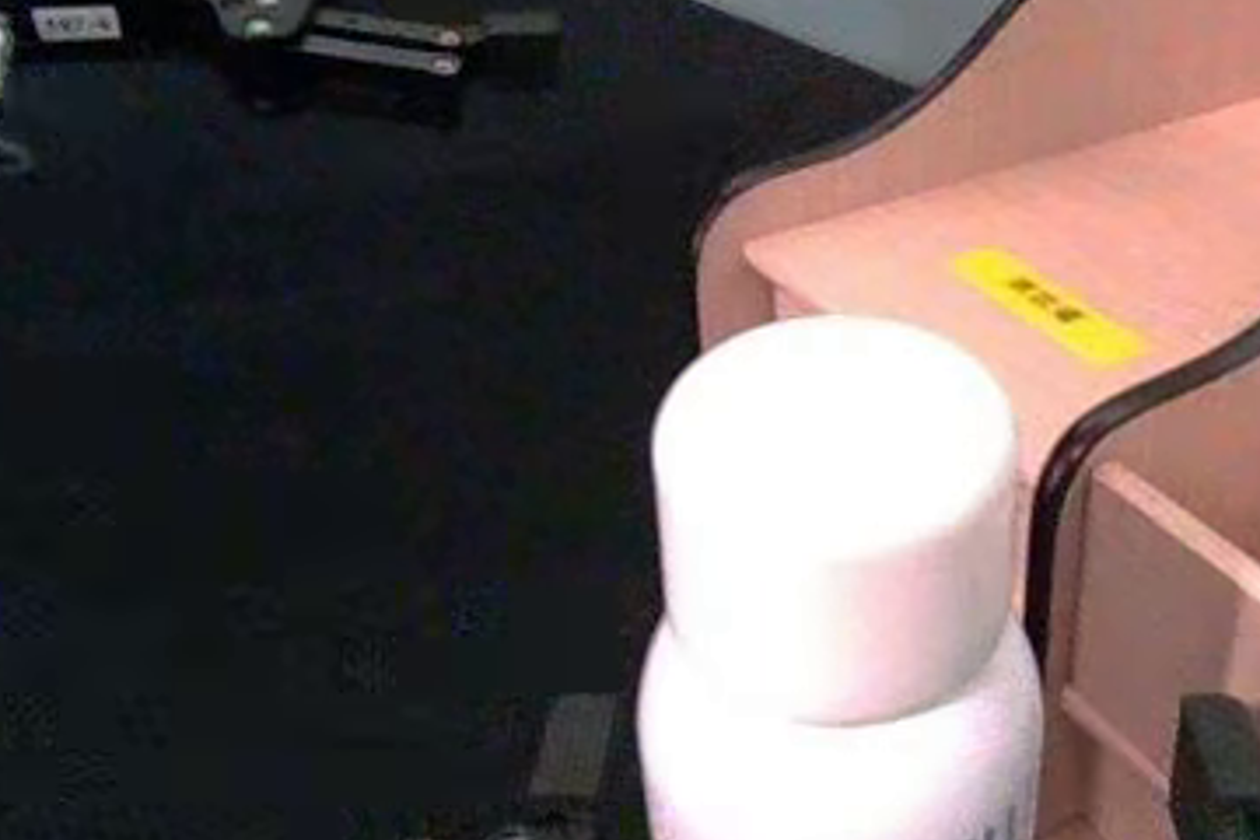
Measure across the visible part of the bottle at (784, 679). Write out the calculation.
Real size ≈ 4.4 cm
Endpoints: (641, 693), (1032, 656)
Size in the image = sqrt((1032 - 641)^2 + (693 - 656)^2) = 393 px
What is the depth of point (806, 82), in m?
0.623
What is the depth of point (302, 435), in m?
0.383
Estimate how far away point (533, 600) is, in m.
0.325
